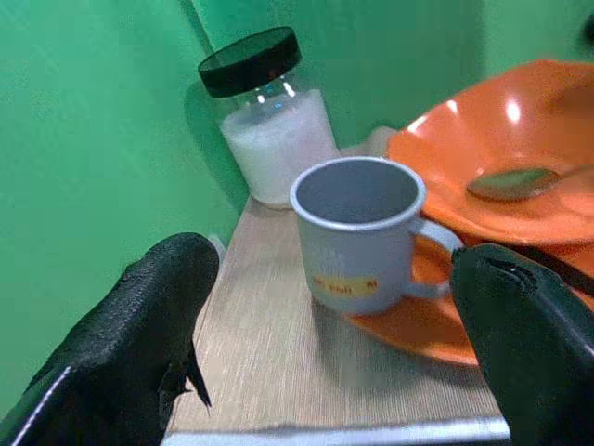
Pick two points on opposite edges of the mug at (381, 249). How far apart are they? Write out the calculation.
Real span ≈ 9.8 cm
Endpoints: (363, 157), (393, 304)
Span in the image = sqrt((393 - 363)^2 + (304 - 157)^2) = 150 px
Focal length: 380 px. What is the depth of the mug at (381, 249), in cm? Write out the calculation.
Depth = focal length * real span / span in the image = 380 * 9.8 / 150 = 24.8 cm
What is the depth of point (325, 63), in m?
0.404
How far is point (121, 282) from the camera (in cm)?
7.4
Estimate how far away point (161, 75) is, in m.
0.330
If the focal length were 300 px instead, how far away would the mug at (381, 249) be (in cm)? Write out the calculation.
Depth = focal length * real span / span in the image = 300 * 9.8 / 150 = 19.6 cm
